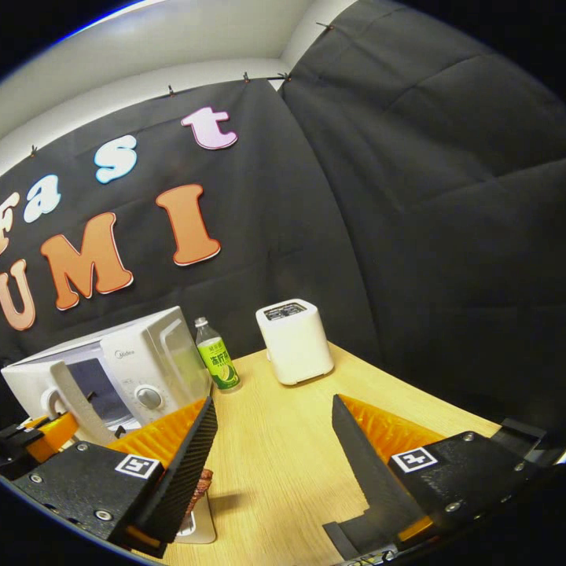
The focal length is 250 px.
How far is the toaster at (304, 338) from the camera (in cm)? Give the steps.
Physical span ≈ 12.6 cm
Endpoints: (266, 350), (325, 332)
Apparent span = √((325 - 266)² + (350 - 332)²) = 62 px
Distance from the camera = focal length · physical span / apparent span = 250 · 12.6 / 62 = 50.8 cm
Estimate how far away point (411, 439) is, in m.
0.079
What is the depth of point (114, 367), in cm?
32.0
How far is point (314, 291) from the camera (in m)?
0.858
